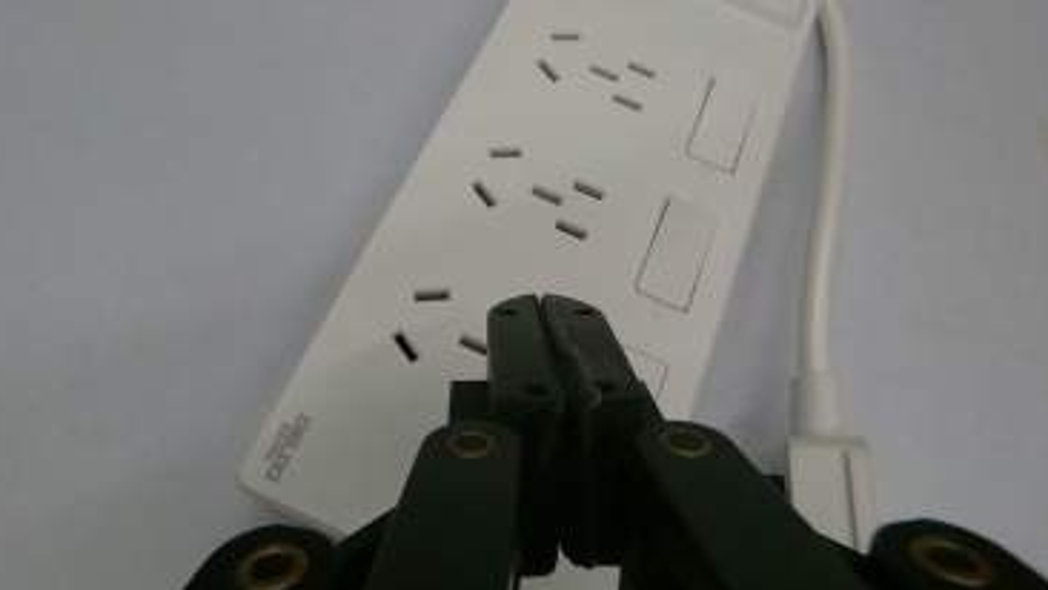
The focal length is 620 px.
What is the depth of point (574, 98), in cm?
16.8
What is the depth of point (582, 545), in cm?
8.0
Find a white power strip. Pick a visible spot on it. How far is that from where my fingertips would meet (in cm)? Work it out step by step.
Where the fingertips would meet: at (554, 379), depth ≈ 11.2 cm
White power strip: at (579, 193), depth ≈ 15.9 cm
Forward = object depth - fingertip depth = 15.9 - 11.2 = 4.7 cm
Right of the fingertips ≈ 1.1 cm
Down from the fingertips ≈ -4.5 cm
Straight-line distance = sqrt(forward^2 + right^2 + down^2) = sqrt(4.7^2 + 1.1^2 + (-4.5)^2) = 6.6 cm
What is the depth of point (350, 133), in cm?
18.6
